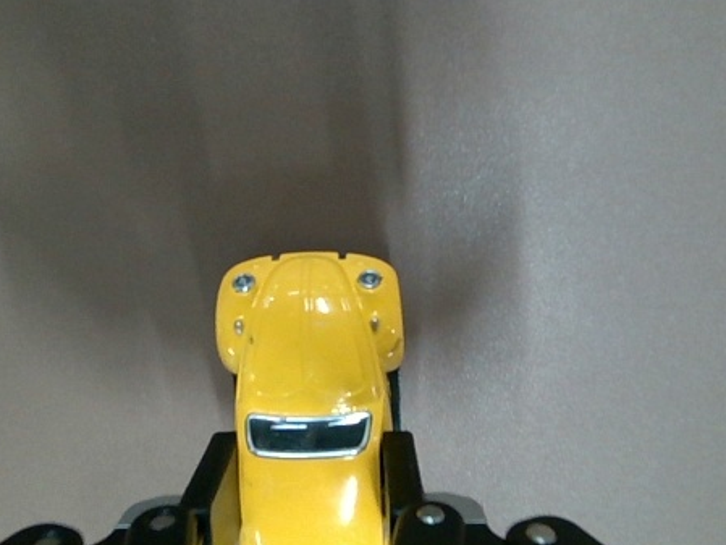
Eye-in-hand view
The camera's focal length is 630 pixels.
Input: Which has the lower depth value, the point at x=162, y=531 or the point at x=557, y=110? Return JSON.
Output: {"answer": "point at x=162, y=531"}
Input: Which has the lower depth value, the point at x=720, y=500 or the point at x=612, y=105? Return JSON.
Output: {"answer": "point at x=612, y=105"}
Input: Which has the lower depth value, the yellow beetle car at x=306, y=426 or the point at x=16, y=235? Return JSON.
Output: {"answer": "yellow beetle car at x=306, y=426"}
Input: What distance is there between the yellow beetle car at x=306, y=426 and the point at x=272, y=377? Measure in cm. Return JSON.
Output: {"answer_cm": 1.2}
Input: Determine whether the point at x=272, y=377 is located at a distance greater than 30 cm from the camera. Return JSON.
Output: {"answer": false}
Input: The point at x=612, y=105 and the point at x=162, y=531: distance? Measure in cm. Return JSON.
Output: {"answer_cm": 13.4}
